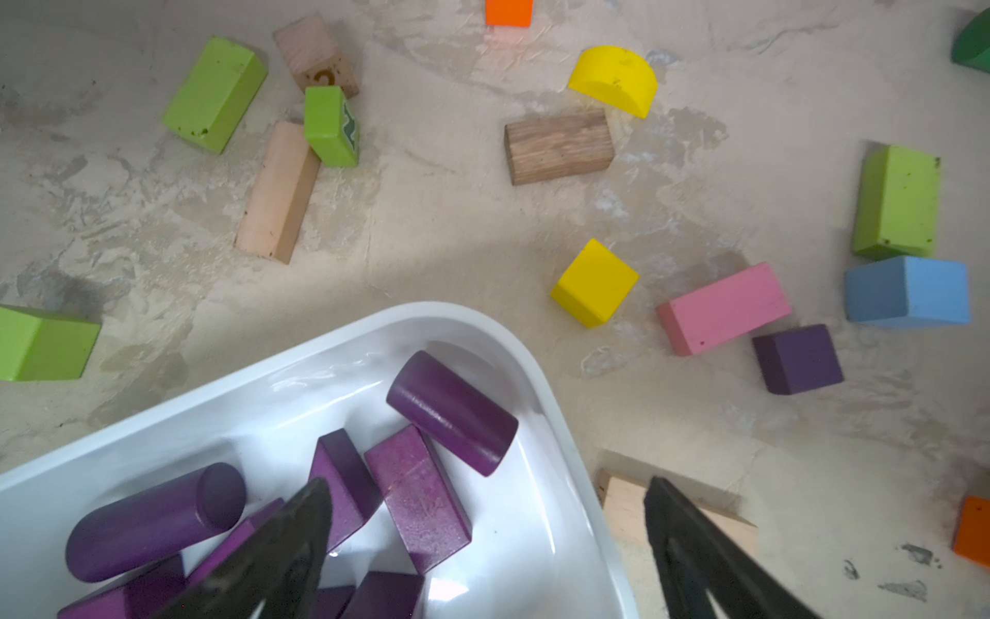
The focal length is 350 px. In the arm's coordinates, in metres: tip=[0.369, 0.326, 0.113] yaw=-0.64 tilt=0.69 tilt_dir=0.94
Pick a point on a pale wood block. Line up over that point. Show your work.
Pale wood block: pixel (623, 506)
Going straight down, the gripper lands at: (491, 458)
Offset right in the image ~ 0.065 m
Offset up in the image ~ -0.022 m
Image right, in the arm's axes = (cos(yaw), sin(yaw)) = (cos(-0.64), sin(-0.64)) = (0.802, -0.597)
Image up, in the arm's axes = (-sin(yaw), cos(yaw)) = (0.597, 0.802)
Move = offset right * image right + offset up * image up = 0.065 * (0.802, -0.597) + (-0.022) * (0.597, 0.802) = (0.039, -0.056) m
Goal = tip + move = (0.369, 0.326) + (0.039, -0.056) = (0.408, 0.270) m
Length of the move = sqrt(0.039**2 + (-0.056)**2) = 0.068 m
Lined up already (within 0.02 m)? 0.068 >= 0.02, so no
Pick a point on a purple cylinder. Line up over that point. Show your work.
Purple cylinder: pixel (451, 412)
Going straight down, the gripper lands at: (491, 458)
Offset right in the image ~ -0.019 m
Offset up in the image ~ 0.019 m
Image right, in the arm's axes = (cos(yaw), sin(yaw)) = (cos(-0.64), sin(-0.64)) = (0.802, -0.597)
Image up, in the arm's axes = (-sin(yaw), cos(yaw)) = (0.597, 0.802)
Move = offset right * image right + offset up * image up = -0.019 * (0.802, -0.597) + 0.019 * (0.597, 0.802) = (-0.004, 0.027) m
Goal = tip + move = (0.369, 0.326) + (-0.004, 0.027) = (0.365, 0.353) m
Length of the move = sqrt((-0.004)**2 + 0.027**2) = 0.027 m
Lined up already (within 0.02 m)? 0.027 >= 0.02, so no
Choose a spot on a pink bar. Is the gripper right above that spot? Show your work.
Pink bar: pixel (723, 307)
Going straight down, the gripper lands at: (491, 458)
Offset right in the image ~ 0.125 m
Offset up in the image ~ 0.072 m
Image right, in the arm's axes = (cos(yaw), sin(yaw)) = (cos(-0.64), sin(-0.64)) = (0.802, -0.597)
Image up, in the arm's axes = (-sin(yaw), cos(yaw)) = (0.597, 0.802)
Move = offset right * image right + offset up * image up = 0.125 * (0.802, -0.597) + 0.072 * (0.597, 0.802) = (0.143, -0.017) m
Goal = tip + move = (0.369, 0.326) + (0.143, -0.017) = (0.512, 0.309) m
Length of the move = sqrt(0.143**2 + (-0.017)**2) = 0.144 m
Lined up (within 0.02 m)? 0.144 >= 0.02, so no
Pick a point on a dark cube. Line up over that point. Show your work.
Dark cube: pixel (797, 360)
Going straight down, the gripper lands at: (491, 458)
Offset right in the image ~ 0.162 m
Offset up in the image ~ 0.046 m
Image right, in the arm's axes = (cos(yaw), sin(yaw)) = (cos(-0.64), sin(-0.64)) = (0.802, -0.597)
Image up, in the arm's axes = (-sin(yaw), cos(yaw)) = (0.597, 0.802)
Move = offset right * image right + offset up * image up = 0.162 * (0.802, -0.597) + 0.046 * (0.597, 0.802) = (0.157, -0.060) m
Goal = tip + move = (0.369, 0.326) + (0.157, -0.060) = (0.526, 0.266) m
Length of the move = sqrt(0.157**2 + (-0.060)**2) = 0.168 m
Lined up already (within 0.02 m)? 0.168 >= 0.02, so no
